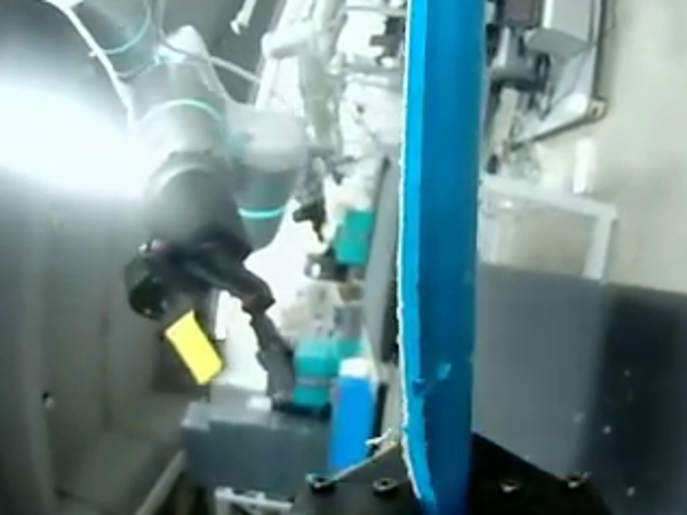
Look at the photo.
the spot at (386,37) depth: 3.66 metres.
distance from the spot at (363,232) to the spot at (493,189): 1.65 metres.
more remote of the spot at (460,193) and the spot at (588,40): The spot at (588,40).
more distant: the spot at (493,189) or the spot at (363,232): The spot at (363,232).
distance from the spot at (118,505) to the spot at (105,338): 1.61 metres.
the spot at (105,338) depth estimate: 4.04 metres.
